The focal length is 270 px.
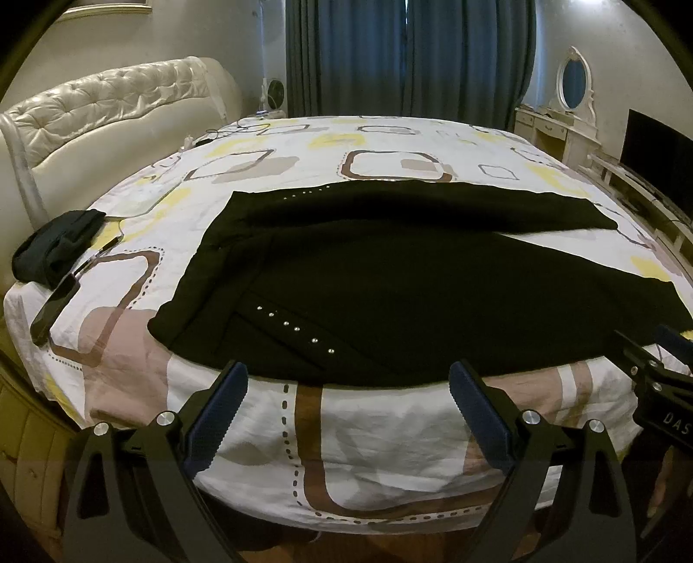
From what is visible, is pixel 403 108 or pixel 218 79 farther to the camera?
pixel 403 108

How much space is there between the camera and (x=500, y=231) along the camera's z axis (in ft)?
1.166

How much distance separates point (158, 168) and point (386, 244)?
968 millimetres

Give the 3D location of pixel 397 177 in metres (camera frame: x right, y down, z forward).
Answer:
(0.095, -0.229, 0.504)

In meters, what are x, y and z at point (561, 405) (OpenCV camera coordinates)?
(0.194, 0.106, 0.168)

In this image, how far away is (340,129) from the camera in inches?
38.59

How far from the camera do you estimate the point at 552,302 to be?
0.783 ft

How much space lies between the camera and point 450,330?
218 millimetres

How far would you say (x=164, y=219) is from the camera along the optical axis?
1.356 ft

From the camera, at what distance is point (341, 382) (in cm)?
18.8

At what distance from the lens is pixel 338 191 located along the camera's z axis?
1.230ft

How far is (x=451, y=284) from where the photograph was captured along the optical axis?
0.260 metres

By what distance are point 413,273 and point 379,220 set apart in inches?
4.48

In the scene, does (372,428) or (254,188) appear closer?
(372,428)

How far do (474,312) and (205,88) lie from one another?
1.822m

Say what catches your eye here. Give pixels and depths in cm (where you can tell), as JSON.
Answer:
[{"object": "phone", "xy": [56, 307]}, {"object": "padded headboard", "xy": [108, 113]}, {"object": "bed", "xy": [390, 433], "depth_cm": 17.5}]

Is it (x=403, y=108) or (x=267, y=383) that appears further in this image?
(x=403, y=108)

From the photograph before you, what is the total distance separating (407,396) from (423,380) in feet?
0.056
